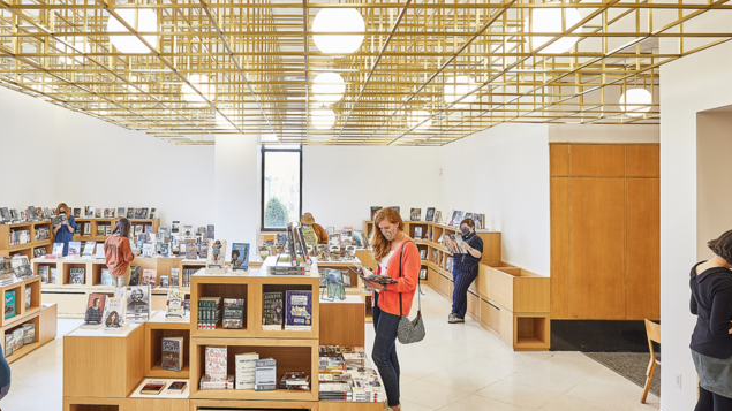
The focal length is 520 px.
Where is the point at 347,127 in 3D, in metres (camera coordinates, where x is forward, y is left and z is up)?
(8.92, 0.35, 1.35)

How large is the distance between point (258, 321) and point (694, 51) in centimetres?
386

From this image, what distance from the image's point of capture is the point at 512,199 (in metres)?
9.24

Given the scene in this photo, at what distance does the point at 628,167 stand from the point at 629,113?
6.96 ft

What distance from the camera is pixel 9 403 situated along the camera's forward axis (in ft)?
15.7

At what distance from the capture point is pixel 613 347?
8.03 metres

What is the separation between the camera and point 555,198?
7.93 metres

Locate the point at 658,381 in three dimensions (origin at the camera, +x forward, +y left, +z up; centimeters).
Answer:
(673, -334, -204)

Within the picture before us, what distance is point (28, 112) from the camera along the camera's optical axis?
10.8 m

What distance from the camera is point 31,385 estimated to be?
5.29 metres

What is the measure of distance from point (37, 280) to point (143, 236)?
309 centimetres

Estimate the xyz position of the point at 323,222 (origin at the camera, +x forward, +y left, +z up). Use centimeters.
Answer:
(1408, 121, -46)

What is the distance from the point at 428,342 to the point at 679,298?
3.57 metres

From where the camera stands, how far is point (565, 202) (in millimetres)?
7936

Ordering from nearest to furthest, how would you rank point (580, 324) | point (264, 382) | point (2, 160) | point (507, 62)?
point (264, 382), point (507, 62), point (580, 324), point (2, 160)

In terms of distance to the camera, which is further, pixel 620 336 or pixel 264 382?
pixel 620 336

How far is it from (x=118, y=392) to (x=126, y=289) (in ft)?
2.72

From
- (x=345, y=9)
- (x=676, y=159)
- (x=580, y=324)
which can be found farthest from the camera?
(x=580, y=324)

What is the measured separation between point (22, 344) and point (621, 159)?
8.67 metres

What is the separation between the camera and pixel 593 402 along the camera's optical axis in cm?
592

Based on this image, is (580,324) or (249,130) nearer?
(580,324)

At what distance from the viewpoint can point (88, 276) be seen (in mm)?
8319

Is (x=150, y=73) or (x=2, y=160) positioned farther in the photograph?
(x=2, y=160)
